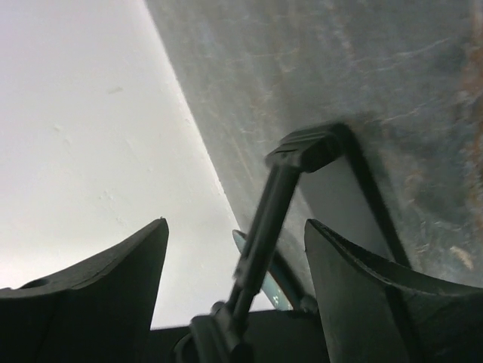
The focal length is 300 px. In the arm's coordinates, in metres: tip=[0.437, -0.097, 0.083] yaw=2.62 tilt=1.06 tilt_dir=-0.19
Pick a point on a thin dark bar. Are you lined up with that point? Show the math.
Thin dark bar: pixel (264, 227)
Going straight down, the gripper lands at: (287, 193)
Gap right in the picture ≈ 0.006 m, ignoring height (the point only appears left of the landing spot because of the viewpoint)
Gap up in the picture ≈ -0.011 m
Picture right, in the arm's axes = (cos(yaw), sin(yaw)) = (cos(2.62), sin(2.62)) = (-0.867, 0.498)
Picture up, in the arm's axes = (-sin(yaw), cos(yaw)) = (-0.498, -0.867)
Move = gap right * picture right + gap up * picture up = 0.006 * (-0.867, 0.498) + (-0.011) * (-0.498, -0.867) = (0.000, 0.013) m
Goal = tip + move = (0.437, -0.097) + (0.000, 0.013) = (0.437, -0.084) m
Distance to move = sqrt(0.000^2 + 0.013^2) = 0.013 m
Lined up (within 0.02 m)? 0.013 < 0.02, so yes
